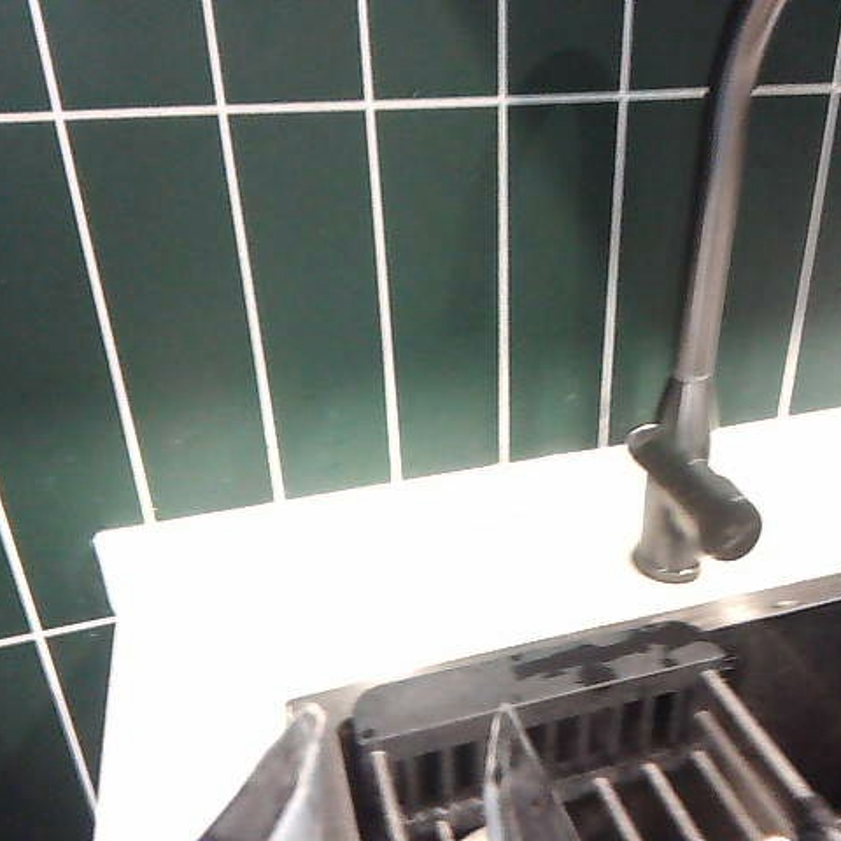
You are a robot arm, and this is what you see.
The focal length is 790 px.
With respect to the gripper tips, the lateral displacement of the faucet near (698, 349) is 13.0 cm right.
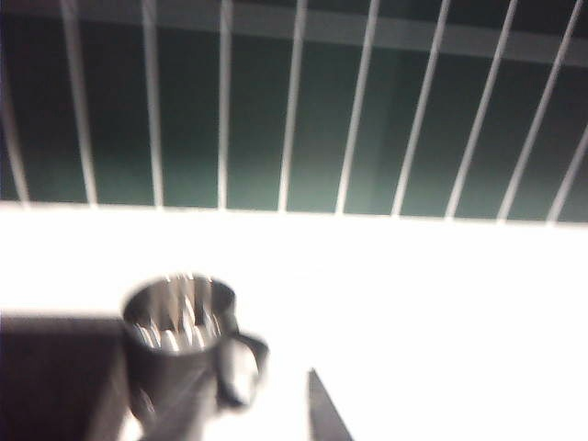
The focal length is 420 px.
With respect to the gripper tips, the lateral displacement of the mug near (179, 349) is 7.4 cm left.
